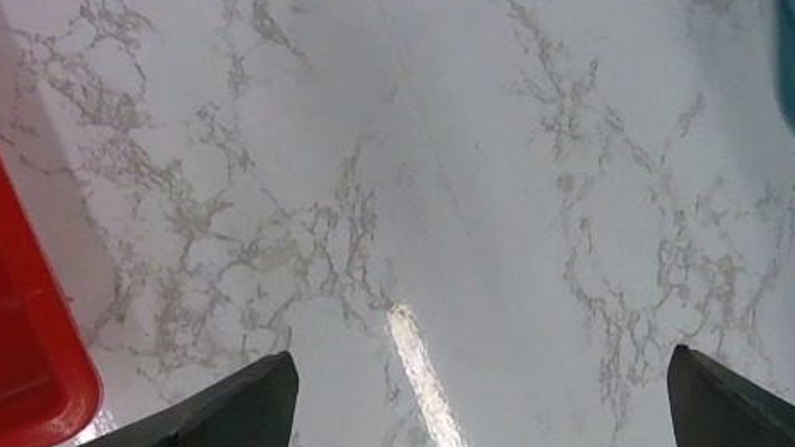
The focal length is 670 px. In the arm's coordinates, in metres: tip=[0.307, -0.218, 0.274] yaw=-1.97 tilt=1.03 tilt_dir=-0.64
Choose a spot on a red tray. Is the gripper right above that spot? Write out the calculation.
Red tray: at (16, 388)
Where the gripper would land: (315, 359)
Error right in the picture: about -0.146 m
Error up in the picture: about -0.014 m
Picture right, in the arm's axes = (cos(yaw), sin(yaw)) = (cos(-1.97), sin(-1.97)) = (-0.389, -0.921)
Picture up, in the arm's axes = (-sin(yaw), cos(yaw)) = (0.921, -0.389)
Move = error right * picture right + error up * picture up = -0.146 * (-0.389, -0.921) + (-0.014) * (0.921, -0.389) = (0.044, 0.140) m
Target = tip + move = (0.307, -0.218) + (0.044, 0.140) = (0.351, -0.078) m
Length of the move = sqrt(0.044^2 + 0.140^2) = 0.147 m
Lined up (within 0.02 m)? 0.147 >= 0.02, so no
